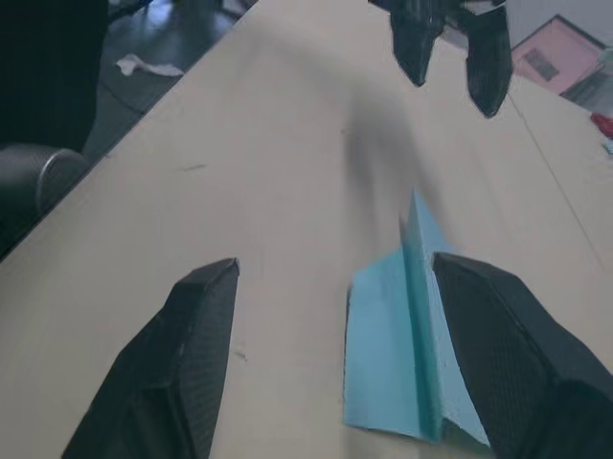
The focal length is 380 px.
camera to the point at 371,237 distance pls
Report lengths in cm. Approximately 25.5 centimeters.
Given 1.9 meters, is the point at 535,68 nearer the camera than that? Yes
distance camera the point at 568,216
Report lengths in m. Approximately 0.418 meters.
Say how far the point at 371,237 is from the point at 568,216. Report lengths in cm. Roughly 30.0 centimeters.
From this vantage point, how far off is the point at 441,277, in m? Somewhere near 0.100 meters.
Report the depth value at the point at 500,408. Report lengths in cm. The depth is 6.9 centimeters.
